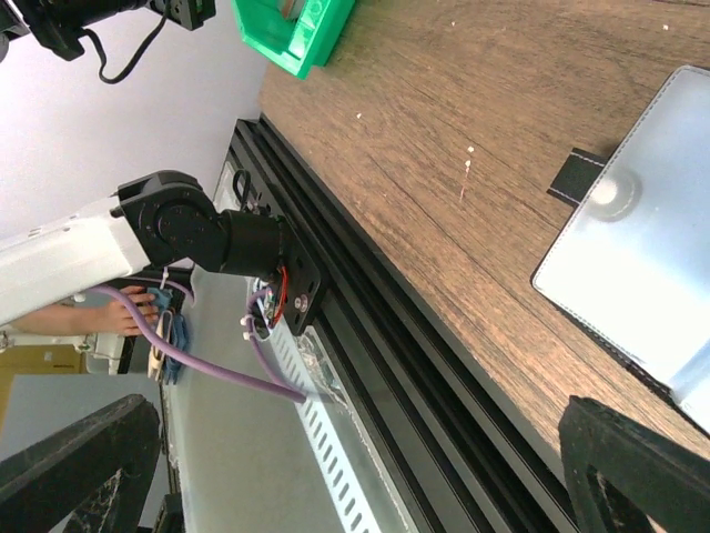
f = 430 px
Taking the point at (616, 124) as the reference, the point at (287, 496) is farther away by 19.5 cm.
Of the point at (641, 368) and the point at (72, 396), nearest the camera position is the point at (641, 368).
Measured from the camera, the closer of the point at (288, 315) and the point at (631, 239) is the point at (631, 239).
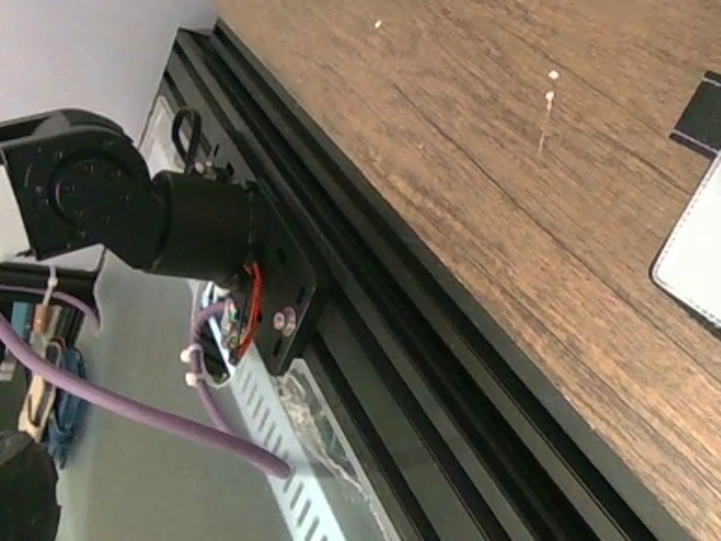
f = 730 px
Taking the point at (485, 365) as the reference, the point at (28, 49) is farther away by 34.3 cm.
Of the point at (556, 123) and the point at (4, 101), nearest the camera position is the point at (556, 123).
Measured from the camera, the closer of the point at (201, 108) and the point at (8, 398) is the point at (201, 108).
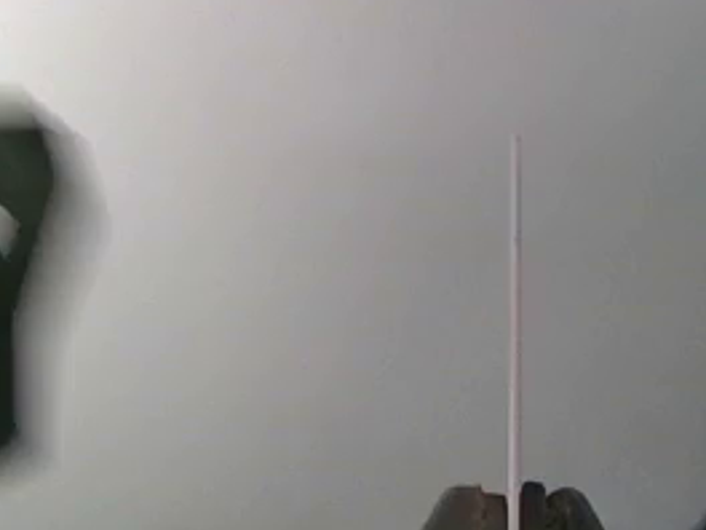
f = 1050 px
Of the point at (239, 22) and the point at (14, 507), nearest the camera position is the point at (239, 22).
